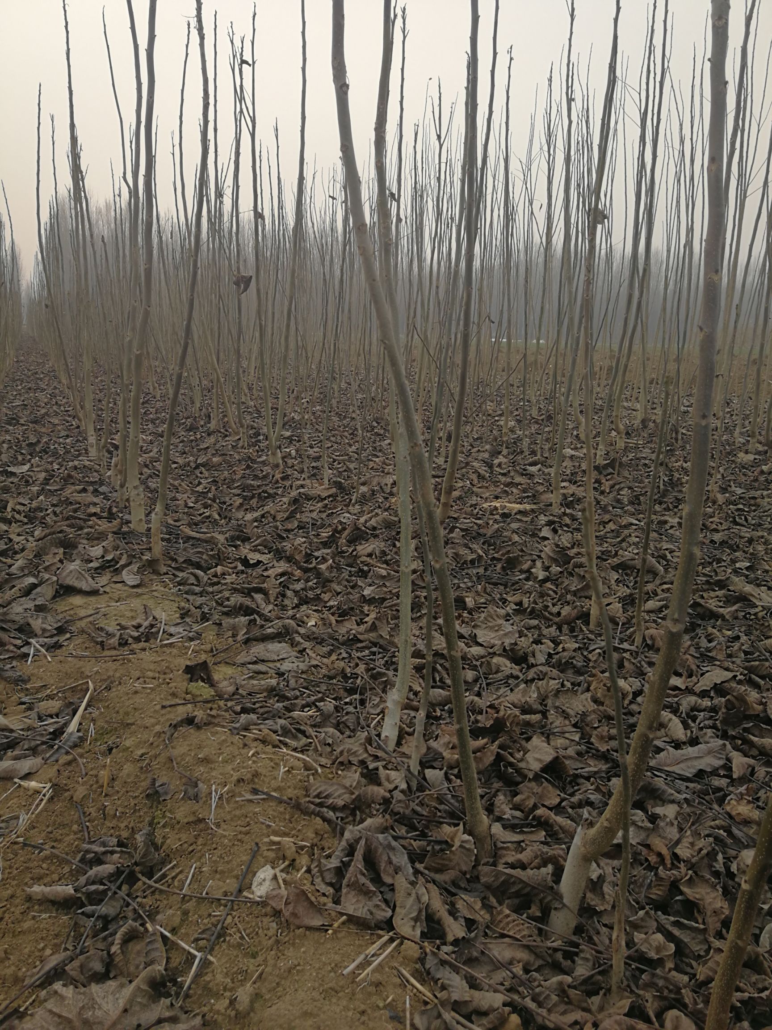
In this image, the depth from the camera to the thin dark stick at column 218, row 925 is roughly 0.892 meters.
